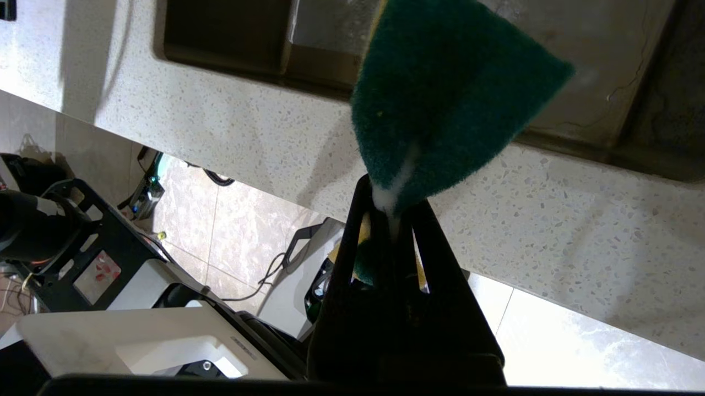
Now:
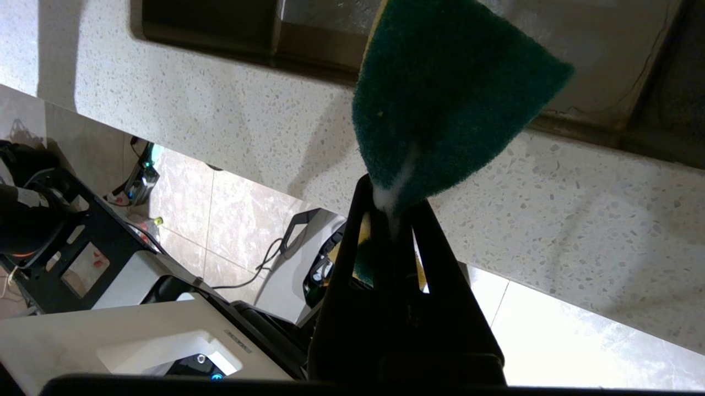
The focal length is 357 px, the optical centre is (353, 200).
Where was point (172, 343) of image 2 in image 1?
[182, 347]
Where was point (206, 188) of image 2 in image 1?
[210, 204]
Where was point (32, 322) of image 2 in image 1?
[55, 318]
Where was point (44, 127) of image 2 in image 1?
[54, 142]
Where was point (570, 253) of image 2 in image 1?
[560, 258]
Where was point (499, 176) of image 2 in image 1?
[493, 186]
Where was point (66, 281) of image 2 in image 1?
[78, 288]
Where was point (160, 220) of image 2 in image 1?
[163, 234]
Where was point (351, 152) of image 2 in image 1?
[356, 164]
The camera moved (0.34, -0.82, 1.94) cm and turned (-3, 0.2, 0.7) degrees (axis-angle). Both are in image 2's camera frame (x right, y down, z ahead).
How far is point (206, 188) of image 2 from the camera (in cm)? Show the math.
In image 1: (210, 204)
Lens distortion: small
With the camera's turn undone = (210, 204) rotated by (3, -0.2, -0.7) degrees = (208, 187)
Disparity in x = 208 - 206 = 2 px, too small to triangulate
Depth ~ 152.7 cm
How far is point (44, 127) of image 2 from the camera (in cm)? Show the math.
In image 1: (54, 142)
Lens distortion: small
With the camera's turn undone = (54, 142) rotated by (3, -0.2, -0.7) degrees = (48, 126)
Disparity in x = 48 - 44 = 4 px, too small to triangulate
Depth ~ 195.3 cm
